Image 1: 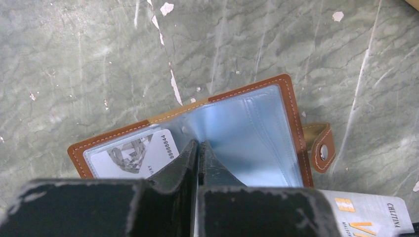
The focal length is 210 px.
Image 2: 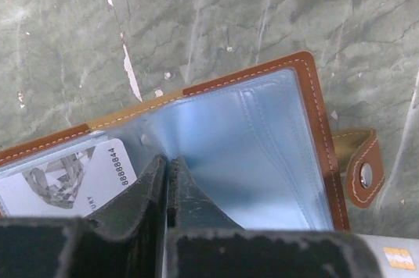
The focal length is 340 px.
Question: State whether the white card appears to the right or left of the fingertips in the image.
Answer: Left.

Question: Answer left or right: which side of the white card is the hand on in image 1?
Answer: Right.

